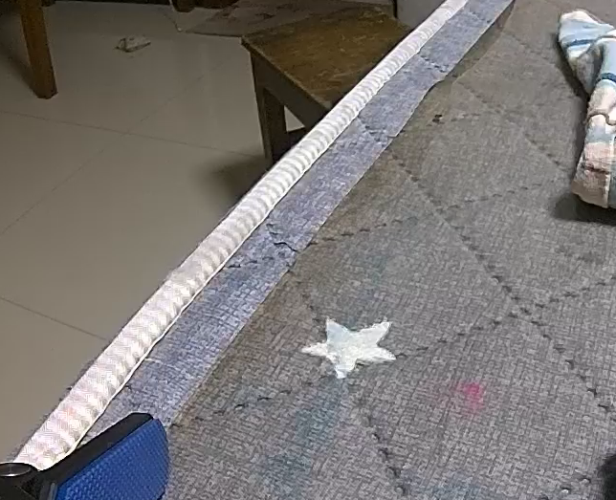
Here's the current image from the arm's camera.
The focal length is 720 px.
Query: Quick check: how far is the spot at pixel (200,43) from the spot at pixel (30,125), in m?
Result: 0.64 m
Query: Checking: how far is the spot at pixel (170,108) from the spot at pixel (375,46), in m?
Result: 0.90 m
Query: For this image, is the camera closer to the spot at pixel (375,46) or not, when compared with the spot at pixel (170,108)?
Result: yes
